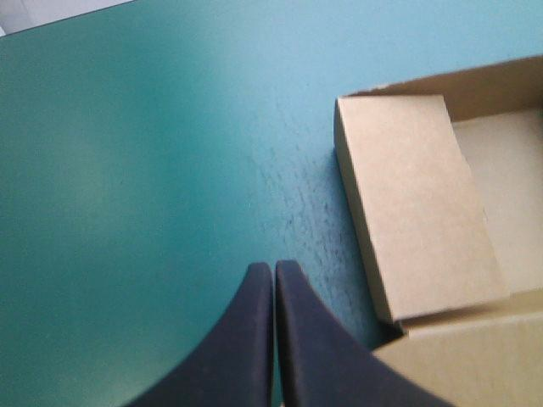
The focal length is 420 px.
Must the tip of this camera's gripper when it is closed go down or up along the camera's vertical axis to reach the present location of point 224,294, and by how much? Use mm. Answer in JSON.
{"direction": "down", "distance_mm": 74}

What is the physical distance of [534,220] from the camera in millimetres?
387

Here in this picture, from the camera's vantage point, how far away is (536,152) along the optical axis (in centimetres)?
40.8

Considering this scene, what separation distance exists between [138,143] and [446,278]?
0.33m

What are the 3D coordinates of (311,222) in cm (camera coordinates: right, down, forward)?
(4.3, 3.9, 41.0)

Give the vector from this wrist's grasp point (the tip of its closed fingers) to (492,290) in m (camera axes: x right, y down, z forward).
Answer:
(0.145, 0.039, 0.158)

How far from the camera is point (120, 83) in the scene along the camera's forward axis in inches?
18.80

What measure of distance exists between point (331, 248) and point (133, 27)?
1.134 feet

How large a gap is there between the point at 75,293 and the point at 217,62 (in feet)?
0.93

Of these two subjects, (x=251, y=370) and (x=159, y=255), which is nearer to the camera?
(x=251, y=370)

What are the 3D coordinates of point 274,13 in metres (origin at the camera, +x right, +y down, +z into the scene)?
(0.007, -0.198, 0.492)

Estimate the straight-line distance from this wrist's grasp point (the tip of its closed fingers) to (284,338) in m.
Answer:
0.03

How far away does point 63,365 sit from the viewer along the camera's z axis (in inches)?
15.23

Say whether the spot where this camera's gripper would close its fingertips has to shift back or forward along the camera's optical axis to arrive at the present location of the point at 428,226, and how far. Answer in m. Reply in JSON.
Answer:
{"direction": "forward", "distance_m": 0.174}

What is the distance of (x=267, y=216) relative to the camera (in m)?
0.42

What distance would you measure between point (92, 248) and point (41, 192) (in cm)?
8.6

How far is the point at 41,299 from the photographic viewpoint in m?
0.41

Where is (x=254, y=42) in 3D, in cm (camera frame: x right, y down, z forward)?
(-1.6, -16.0, 48.2)

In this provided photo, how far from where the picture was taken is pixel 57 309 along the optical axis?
403 millimetres

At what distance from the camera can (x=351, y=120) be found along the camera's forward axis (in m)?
0.32

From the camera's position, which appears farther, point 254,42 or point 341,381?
point 254,42

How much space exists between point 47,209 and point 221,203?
0.591ft

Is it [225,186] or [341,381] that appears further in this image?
[225,186]

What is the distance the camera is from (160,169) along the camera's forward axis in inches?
17.36
